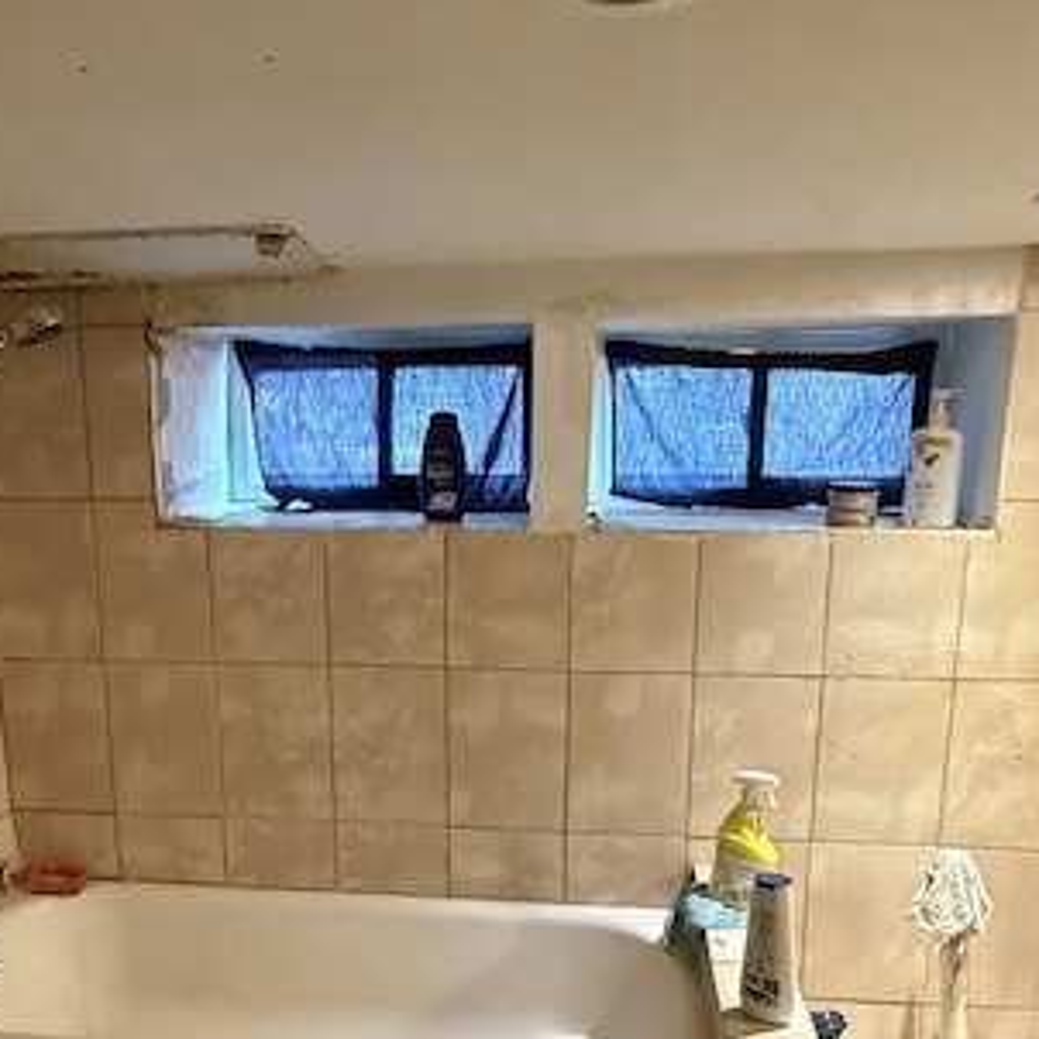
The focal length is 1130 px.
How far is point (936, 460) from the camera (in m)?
2.17
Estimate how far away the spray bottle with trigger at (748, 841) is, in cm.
206.4
